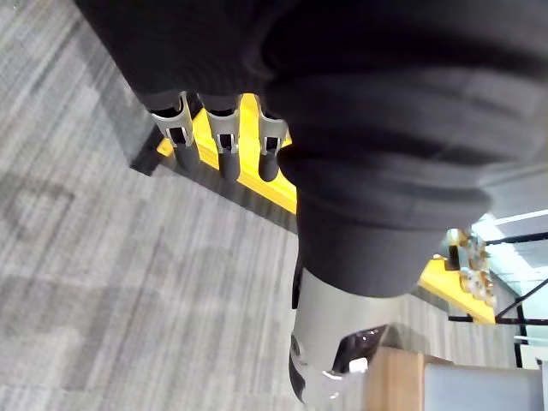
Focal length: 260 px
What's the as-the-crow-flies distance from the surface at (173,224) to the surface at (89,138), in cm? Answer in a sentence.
The surface at (89,138) lies at a distance from the surface at (173,224) of about 24.1 cm.
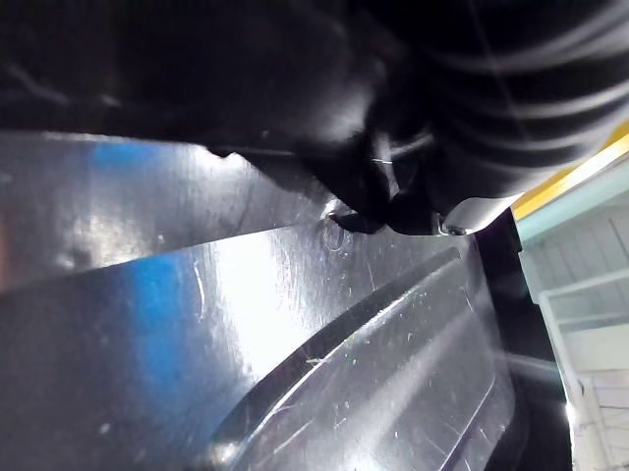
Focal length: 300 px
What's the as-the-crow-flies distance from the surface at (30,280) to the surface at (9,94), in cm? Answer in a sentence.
The surface at (9,94) lies at a distance from the surface at (30,280) of about 7.4 cm.
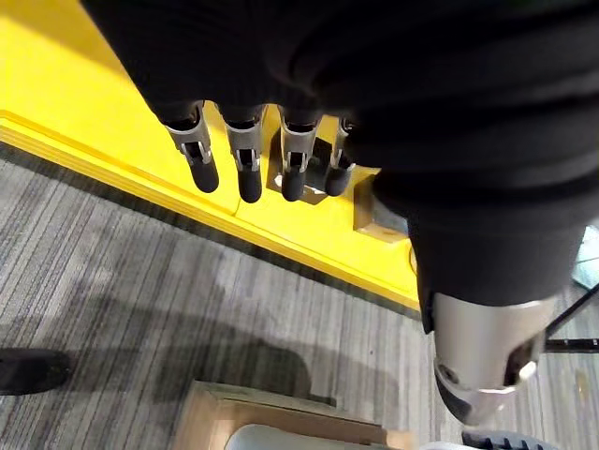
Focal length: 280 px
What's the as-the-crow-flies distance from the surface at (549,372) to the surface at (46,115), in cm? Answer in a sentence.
The surface at (46,115) lies at a distance from the surface at (549,372) of about 167.5 cm.
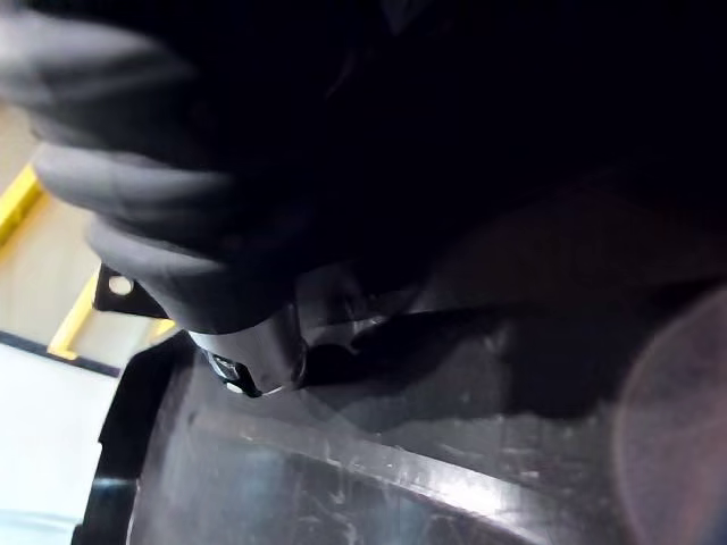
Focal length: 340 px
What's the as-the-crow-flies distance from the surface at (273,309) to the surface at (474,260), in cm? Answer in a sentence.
The surface at (474,260) lies at a distance from the surface at (273,309) of about 4.3 cm.
